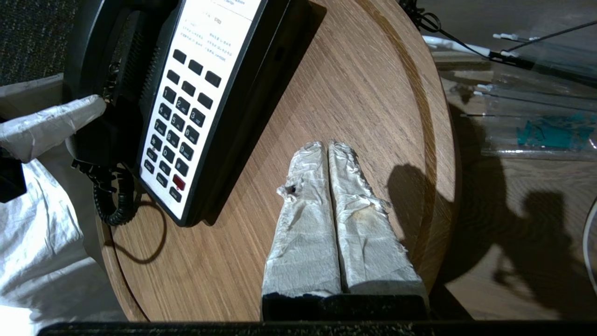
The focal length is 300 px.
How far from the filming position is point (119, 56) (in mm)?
247

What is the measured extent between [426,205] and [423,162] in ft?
0.087

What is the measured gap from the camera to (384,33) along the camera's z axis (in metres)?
0.203

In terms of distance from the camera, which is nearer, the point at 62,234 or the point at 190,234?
the point at 190,234

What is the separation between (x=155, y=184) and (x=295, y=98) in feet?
0.487

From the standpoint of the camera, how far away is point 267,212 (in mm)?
248

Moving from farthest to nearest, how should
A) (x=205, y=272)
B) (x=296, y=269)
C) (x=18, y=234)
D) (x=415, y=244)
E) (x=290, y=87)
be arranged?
(x=18, y=234), (x=205, y=272), (x=290, y=87), (x=415, y=244), (x=296, y=269)

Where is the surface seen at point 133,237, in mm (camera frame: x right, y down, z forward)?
(-189, 79, 341)

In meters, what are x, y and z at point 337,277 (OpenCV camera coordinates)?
(0.009, 0.026, 0.072)

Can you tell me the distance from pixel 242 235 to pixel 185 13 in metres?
0.181

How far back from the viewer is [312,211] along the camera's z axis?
8.6 centimetres

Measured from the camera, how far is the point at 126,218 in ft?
1.099

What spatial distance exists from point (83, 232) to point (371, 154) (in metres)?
0.536

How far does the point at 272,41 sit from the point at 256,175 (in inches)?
4.20

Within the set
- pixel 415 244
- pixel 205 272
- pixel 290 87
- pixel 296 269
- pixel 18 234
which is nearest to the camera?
pixel 296 269

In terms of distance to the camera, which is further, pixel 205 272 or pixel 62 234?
pixel 62 234

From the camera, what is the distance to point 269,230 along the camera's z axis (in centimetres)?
24.6

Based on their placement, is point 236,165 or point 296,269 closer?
point 296,269

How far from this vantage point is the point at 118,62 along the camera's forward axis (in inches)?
9.82

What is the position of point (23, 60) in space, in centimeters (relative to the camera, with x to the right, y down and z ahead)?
(-38.5, -15.0, 41.5)

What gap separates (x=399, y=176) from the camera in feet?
0.639

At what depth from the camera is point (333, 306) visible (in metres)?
0.064

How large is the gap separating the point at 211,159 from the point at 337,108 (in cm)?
10.3
